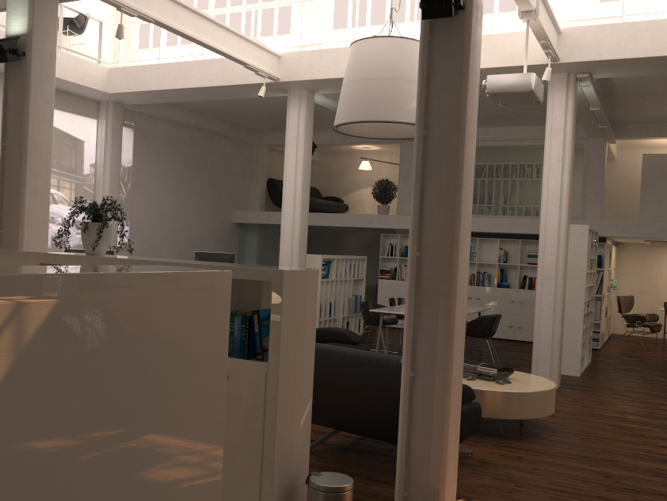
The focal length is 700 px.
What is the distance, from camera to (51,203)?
46.8 ft

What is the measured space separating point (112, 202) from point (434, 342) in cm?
284

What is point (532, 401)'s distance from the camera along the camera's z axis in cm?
801

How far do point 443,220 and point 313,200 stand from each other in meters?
16.0

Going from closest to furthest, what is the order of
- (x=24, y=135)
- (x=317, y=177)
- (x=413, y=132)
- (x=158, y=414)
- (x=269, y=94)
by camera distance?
(x=158, y=414) < (x=24, y=135) < (x=413, y=132) < (x=269, y=94) < (x=317, y=177)

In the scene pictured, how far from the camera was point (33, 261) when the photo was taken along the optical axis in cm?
572

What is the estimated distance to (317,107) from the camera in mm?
16533

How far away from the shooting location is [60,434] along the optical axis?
2.99m

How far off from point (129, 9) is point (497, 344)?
11.2 m

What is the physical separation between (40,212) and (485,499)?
5471 millimetres

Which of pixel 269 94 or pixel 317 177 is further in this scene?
pixel 317 177

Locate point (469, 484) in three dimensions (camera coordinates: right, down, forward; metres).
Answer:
(1.23, 2.12, 6.37)

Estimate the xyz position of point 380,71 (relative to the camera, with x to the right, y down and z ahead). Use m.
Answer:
(0.58, -2.21, 8.75)

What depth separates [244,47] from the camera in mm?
11555

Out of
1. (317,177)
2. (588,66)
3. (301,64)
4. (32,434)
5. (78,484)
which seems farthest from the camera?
(317,177)

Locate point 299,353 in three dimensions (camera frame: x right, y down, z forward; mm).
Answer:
(-246, 730, 4984)

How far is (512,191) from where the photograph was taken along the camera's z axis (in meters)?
18.0

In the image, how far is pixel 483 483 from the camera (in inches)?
253

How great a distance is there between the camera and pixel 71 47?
47.8 ft

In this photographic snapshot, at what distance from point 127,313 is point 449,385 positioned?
2.95 m

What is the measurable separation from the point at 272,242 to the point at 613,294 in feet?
31.7

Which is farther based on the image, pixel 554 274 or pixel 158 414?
pixel 554 274

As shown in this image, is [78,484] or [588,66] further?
[588,66]
